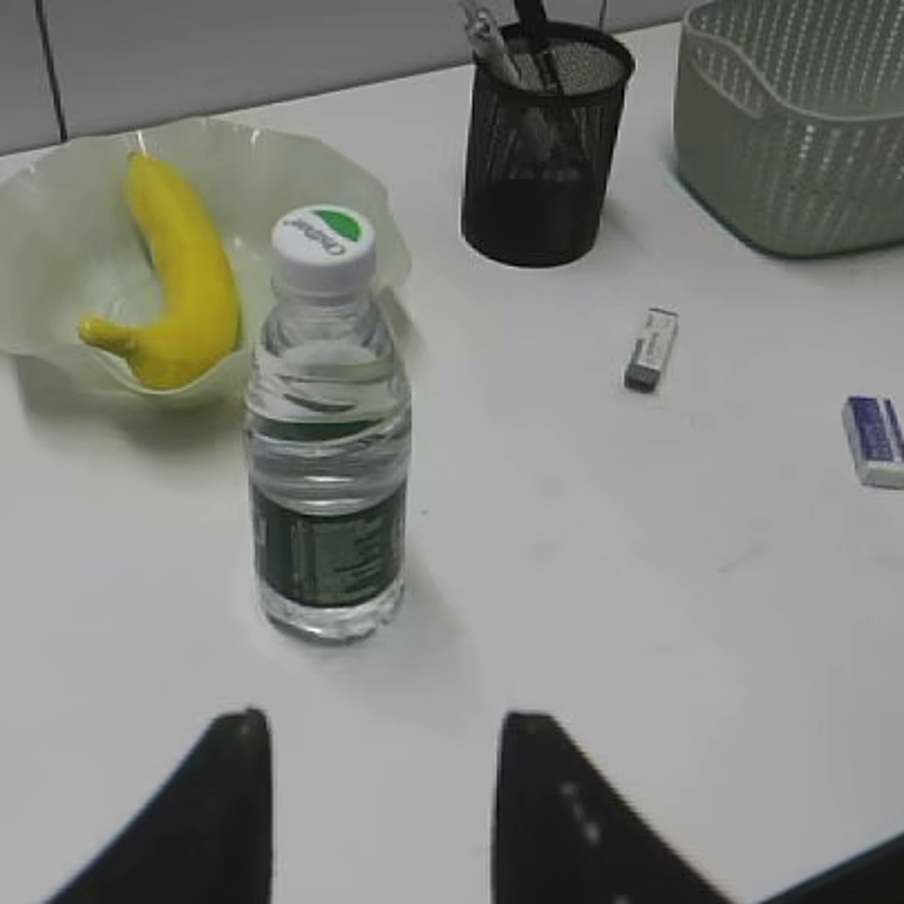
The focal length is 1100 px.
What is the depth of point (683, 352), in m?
0.553
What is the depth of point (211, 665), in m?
0.419
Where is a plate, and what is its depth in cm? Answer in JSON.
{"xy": [48, 249], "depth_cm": 55.6}
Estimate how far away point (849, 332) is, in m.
0.567
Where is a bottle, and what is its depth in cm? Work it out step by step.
Pixel: (330, 448)
Endpoints: (245, 424), (410, 424)
Size in pixels = 410 − 245 = 165 px
Actual size ≈ 5.4 cm
Depth = focal length × actual size / size in pixels = 1100 × 5.4 / 165 = 36.0 cm
